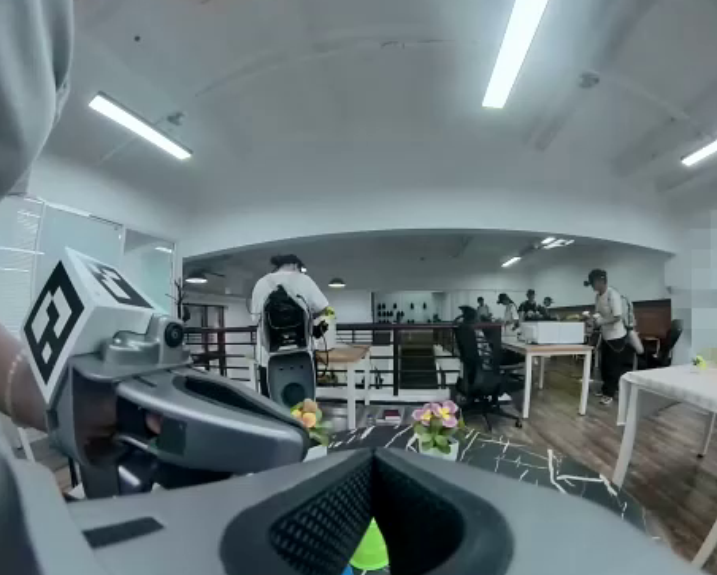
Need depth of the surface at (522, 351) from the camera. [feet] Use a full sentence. The camera is separated from the surface at (522, 351) by 6.6 feet.
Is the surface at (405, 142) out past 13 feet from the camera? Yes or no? No
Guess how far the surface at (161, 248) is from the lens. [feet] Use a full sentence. In camera coordinates, the surface at (161, 248) has a depth of 10.0 feet.
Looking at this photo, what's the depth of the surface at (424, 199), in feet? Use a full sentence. From the lens, the surface at (424, 199) is about 8.9 feet away.
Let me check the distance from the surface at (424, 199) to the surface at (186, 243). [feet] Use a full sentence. Measured in 3D, the distance from the surface at (424, 199) to the surface at (186, 243) is 11.0 feet.
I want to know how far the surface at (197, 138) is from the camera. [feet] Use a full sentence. The surface at (197, 138) sits 7.7 feet from the camera.
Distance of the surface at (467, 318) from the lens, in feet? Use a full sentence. The surface at (467, 318) is at a depth of 6.7 feet.
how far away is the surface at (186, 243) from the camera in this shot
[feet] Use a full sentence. The surface at (186, 243) sits 10.6 feet from the camera.
